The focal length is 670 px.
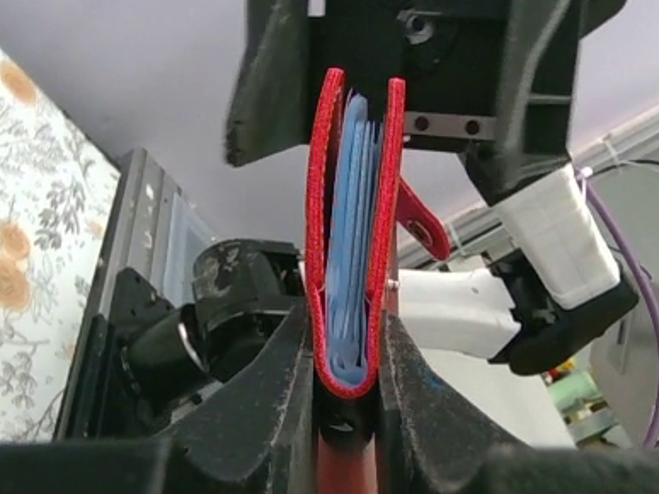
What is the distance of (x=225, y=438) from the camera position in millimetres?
77

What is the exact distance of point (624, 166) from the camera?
763 millimetres

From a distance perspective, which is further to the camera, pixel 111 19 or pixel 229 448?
pixel 111 19

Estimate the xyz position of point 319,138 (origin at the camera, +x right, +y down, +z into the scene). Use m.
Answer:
(-0.002, -0.023, 0.139)

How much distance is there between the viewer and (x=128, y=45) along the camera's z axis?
2.083 feet

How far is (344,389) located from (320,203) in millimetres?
38

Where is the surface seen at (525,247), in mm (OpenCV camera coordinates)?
(138, 1, 464)

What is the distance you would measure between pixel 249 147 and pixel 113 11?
0.48 metres

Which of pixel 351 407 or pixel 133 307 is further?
pixel 133 307

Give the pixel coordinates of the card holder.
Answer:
(327, 235)

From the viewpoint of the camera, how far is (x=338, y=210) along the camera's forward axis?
0.446 ft

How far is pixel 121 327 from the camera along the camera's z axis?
20.40 inches

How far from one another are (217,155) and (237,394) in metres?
0.66

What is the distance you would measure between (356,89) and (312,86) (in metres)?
0.02

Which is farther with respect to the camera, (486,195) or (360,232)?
(486,195)

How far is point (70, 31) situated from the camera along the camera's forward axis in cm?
61.9

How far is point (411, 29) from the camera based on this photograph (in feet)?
0.83

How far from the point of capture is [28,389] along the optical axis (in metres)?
0.41
